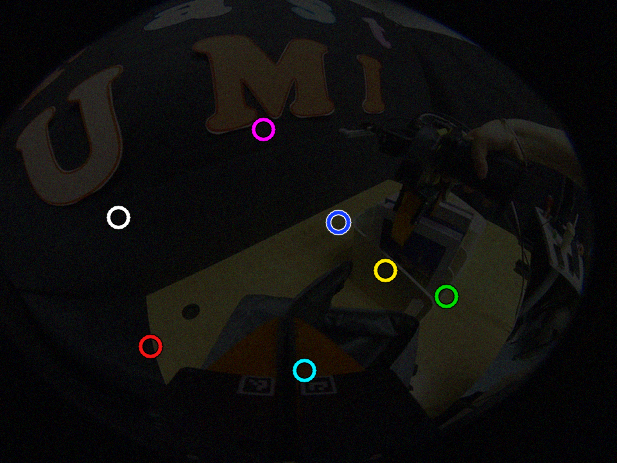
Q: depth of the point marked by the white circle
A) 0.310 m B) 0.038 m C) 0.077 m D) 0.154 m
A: A) 0.310 m
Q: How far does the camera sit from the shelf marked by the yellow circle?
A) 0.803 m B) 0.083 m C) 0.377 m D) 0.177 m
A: C) 0.377 m
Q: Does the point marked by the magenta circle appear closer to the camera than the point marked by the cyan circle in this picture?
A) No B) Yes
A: A) No
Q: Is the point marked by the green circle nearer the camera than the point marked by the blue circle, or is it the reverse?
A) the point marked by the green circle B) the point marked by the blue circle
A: A) the point marked by the green circle
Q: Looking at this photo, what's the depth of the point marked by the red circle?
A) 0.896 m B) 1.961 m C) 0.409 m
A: C) 0.409 m
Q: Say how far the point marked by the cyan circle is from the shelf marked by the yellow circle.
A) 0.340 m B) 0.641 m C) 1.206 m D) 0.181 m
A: A) 0.340 m
